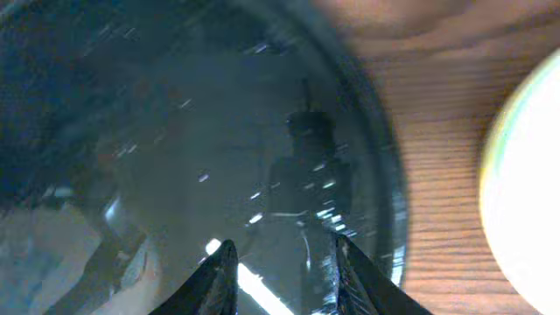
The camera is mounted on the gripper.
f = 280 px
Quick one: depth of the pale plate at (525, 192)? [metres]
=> 0.169 m.
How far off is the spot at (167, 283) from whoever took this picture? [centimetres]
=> The depth is 20.2 cm.
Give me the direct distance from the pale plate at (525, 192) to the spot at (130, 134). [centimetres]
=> Around 25.4 cm.
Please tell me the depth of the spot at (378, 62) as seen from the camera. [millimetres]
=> About 176 mm from the camera.
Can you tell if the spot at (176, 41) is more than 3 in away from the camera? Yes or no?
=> yes
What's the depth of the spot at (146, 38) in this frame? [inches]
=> Estimated at 7.3 in.
